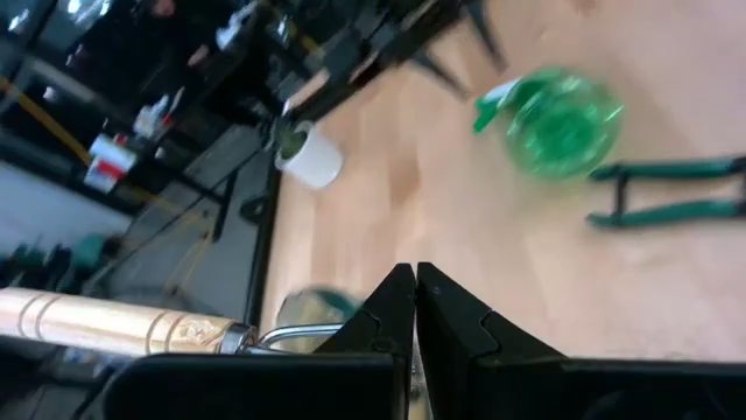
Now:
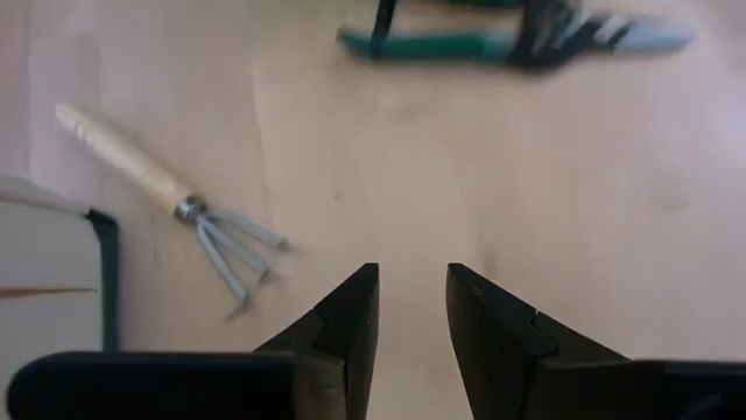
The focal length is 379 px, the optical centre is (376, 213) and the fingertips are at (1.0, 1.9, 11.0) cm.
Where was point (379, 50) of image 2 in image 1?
[619, 221]
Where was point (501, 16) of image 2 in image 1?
[720, 185]
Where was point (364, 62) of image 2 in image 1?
[608, 230]
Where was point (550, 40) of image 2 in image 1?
out of view
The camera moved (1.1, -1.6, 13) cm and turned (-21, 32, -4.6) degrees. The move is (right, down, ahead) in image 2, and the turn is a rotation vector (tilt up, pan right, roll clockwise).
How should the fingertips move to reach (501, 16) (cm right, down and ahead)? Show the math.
Same point in image 1: (720, 185)
Lens distortion: small
Corrected for the turn = (720, 185) rotated by (21, -32, 4.6) degrees = (461, 75)
Disparity in y = 75 - 16 = 59 px
Pixels from centre = 75 - 213 = -138 px
Depth = (focal length * move down - pixels from centre * move ahead) / disparity = (379 * (-1.6) - (-138) * 13) / 59 = (-606.4 - (-1794)) / 59 = 1187.6 / 59 = 20.1 cm
Right of the camera = (x - centre x) * depth / focal length = (501 - 376) * 20.1 / 379 = 6.6 cm
Down from the camera = (y - centre y) * depth / focal length = (16 - 213) * 20.1 / 379 = -10.4 cm
From the fingertips = (right, down, depth) - fingertips = (6.6, -10.4, 20.1) - (1.0, 1.9, 11.0) = (5.6, -12.3, 9.1) cm
Between the fingers? no
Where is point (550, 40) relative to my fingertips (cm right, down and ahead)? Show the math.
Same point in image 1: out of view, so can't triangulate
Depth: about 18.8 cm
Right of the camera: about 8.8 cm
Down from the camera: about -8.7 cm
From the fingertips = (right, down, depth) - fingertips = (8.8, -8.7, 18.8) - (1.0, 1.9, 11.0) = (7.8, -10.6, 7.8) cm
Between the fingers? no
